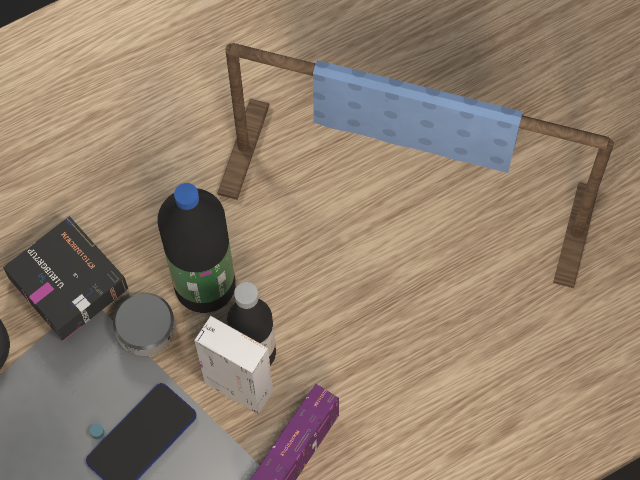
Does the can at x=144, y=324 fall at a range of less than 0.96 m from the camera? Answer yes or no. No.
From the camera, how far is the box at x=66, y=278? Approximately 2.28 m.
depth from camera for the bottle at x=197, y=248 Approximately 2.10 m.
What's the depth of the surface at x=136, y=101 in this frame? Approximately 2.45 m.
